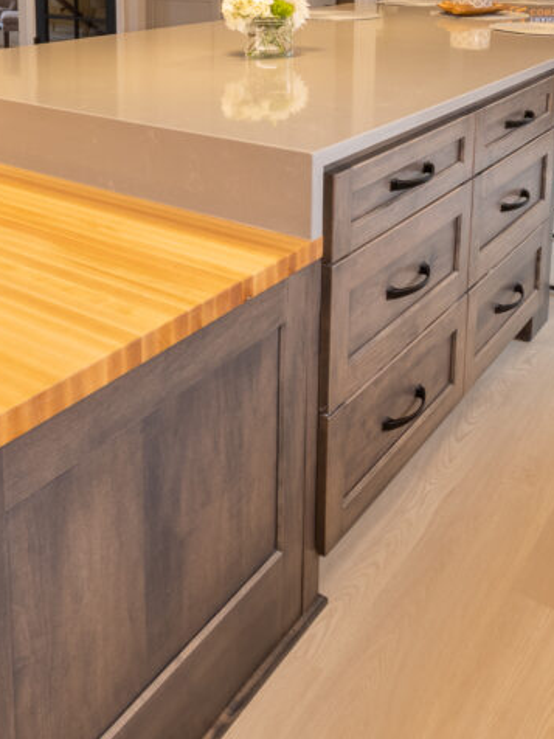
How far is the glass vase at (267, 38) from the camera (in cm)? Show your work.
Endpoints: (245, 33), (294, 33)
Actual size ~ 11.9 cm
Apparent size = 294 - 245 = 49 px
Focal length ~ 1000 px
Distance from the camera = focal length * actual size / apparent size = 1000 * 11.9 / 49 = 242.9 cm
